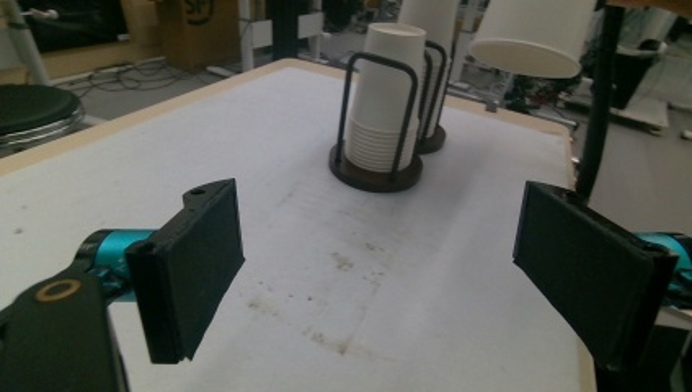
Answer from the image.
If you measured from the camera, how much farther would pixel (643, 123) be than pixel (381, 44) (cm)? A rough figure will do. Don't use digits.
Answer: two hundred thirteen centimetres
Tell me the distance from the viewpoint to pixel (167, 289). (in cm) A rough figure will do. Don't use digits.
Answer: six centimetres
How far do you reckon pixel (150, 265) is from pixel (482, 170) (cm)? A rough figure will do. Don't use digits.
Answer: forty-two centimetres
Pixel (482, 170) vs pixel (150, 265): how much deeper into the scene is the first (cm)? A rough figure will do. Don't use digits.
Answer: thirty-seven centimetres
